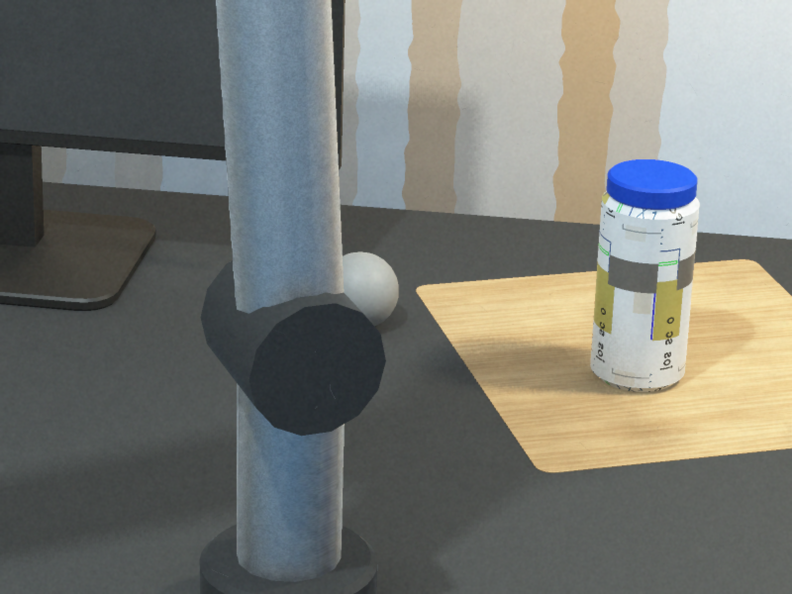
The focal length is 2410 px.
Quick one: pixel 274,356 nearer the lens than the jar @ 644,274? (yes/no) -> yes
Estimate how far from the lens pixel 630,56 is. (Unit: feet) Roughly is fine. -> 7
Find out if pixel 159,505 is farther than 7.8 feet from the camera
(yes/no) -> no
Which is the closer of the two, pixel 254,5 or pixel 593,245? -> pixel 254,5
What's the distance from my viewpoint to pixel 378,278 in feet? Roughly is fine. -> 6
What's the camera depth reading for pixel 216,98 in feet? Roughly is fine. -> 6
